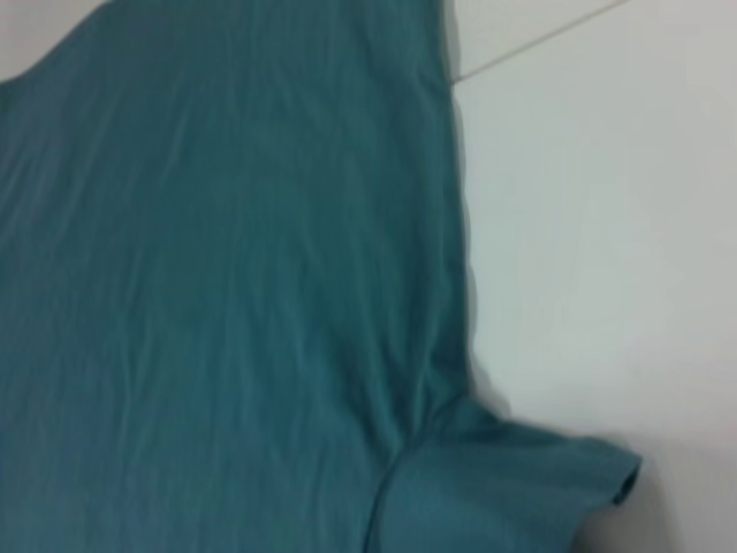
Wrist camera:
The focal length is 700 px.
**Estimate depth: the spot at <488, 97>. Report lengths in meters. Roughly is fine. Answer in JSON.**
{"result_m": 0.36}

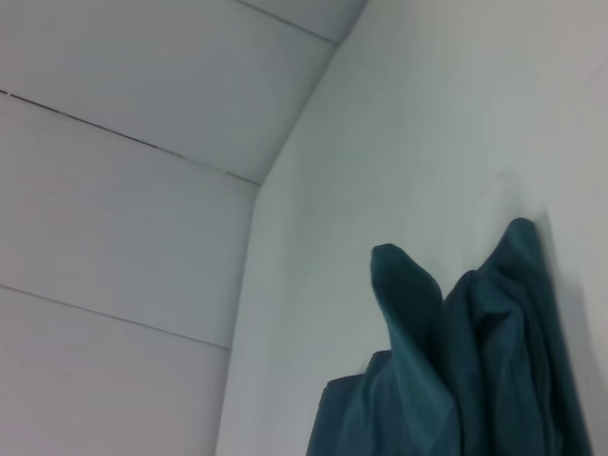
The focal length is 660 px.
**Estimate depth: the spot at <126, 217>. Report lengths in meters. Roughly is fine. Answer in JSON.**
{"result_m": 1.21}

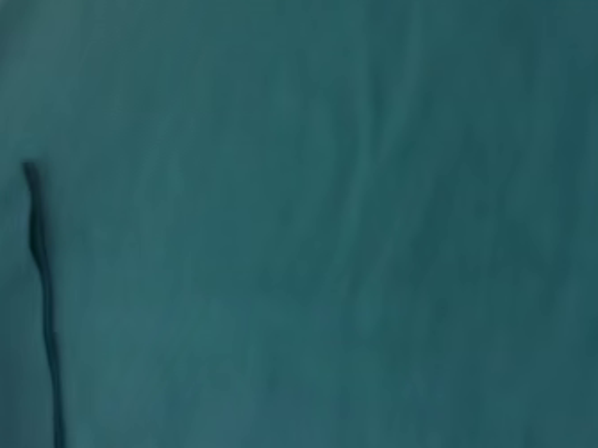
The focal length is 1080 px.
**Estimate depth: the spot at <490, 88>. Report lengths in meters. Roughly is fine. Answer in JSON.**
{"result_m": 0.35}

